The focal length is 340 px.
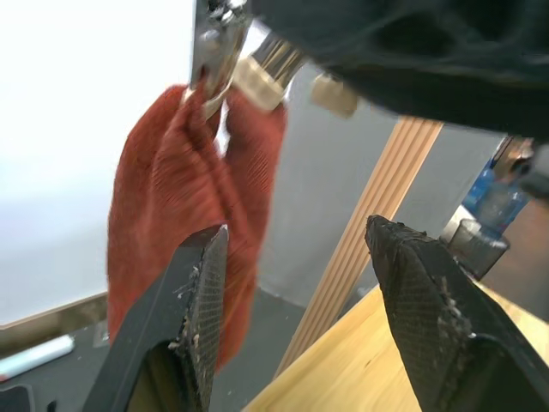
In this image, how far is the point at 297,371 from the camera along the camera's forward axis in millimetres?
258

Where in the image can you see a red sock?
[171,215]

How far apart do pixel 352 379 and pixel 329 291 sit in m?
0.21

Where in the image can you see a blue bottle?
(493, 193)

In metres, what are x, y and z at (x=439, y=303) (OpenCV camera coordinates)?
(0.032, 0.019, 0.063)

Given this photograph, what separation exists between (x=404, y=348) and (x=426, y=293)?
0.02 meters

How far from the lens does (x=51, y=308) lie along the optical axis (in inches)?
32.63

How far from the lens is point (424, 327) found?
0.07 m

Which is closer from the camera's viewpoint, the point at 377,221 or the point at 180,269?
the point at 180,269

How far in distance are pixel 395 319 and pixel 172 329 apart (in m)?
0.06

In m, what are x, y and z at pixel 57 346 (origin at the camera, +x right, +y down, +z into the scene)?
(-0.523, 0.349, 0.820)

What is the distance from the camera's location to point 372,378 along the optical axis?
0.27 m

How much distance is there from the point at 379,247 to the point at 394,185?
1.059 feet

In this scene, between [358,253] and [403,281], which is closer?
[403,281]

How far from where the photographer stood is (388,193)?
40.2 centimetres

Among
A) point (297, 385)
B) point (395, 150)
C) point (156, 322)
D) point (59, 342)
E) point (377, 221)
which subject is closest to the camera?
point (156, 322)

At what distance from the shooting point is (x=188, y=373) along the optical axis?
0.197 ft

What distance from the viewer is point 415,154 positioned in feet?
1.22

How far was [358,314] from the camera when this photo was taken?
33.4 centimetres
